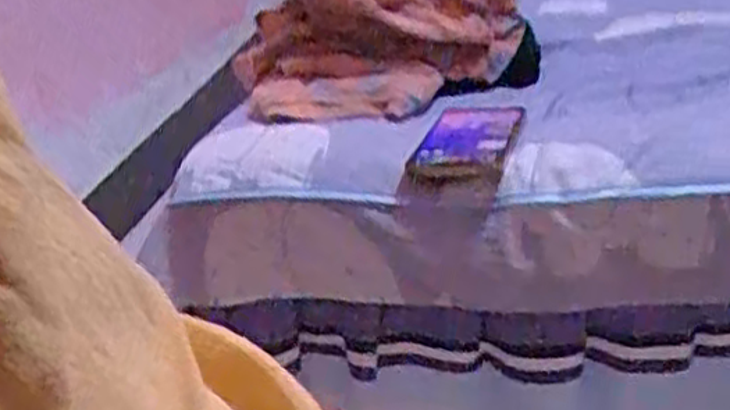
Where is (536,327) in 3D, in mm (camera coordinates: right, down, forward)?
(139, 99, 760)

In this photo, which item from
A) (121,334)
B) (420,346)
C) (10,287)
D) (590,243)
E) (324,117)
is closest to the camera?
(10,287)

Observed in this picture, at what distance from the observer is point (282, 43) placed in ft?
3.356

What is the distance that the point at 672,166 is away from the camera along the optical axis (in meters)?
0.672

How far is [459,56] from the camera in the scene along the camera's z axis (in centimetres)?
96.6

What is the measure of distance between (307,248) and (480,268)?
0.144m

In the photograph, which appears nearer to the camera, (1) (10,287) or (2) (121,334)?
(1) (10,287)

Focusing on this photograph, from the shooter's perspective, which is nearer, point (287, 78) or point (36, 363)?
point (36, 363)

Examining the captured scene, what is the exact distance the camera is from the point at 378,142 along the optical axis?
81.8cm

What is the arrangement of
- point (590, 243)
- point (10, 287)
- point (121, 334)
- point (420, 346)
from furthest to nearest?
1. point (420, 346)
2. point (590, 243)
3. point (121, 334)
4. point (10, 287)

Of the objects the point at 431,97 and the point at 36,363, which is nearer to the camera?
the point at 36,363

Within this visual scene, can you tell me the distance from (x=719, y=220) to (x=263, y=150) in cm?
37.4

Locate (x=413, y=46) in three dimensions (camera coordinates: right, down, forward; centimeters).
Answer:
(4.8, -15.7, 92.5)

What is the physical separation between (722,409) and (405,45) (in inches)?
17.67

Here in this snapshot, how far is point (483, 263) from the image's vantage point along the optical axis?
29.67 inches

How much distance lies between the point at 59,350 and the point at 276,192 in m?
0.586

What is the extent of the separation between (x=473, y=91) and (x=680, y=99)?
205 millimetres

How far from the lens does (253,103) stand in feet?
2.991

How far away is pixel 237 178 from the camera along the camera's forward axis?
784 millimetres

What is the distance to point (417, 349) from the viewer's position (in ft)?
2.622

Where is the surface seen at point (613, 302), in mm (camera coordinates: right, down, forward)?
(194, 76, 730)

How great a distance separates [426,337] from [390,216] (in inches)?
4.49

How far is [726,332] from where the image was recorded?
2.412 ft
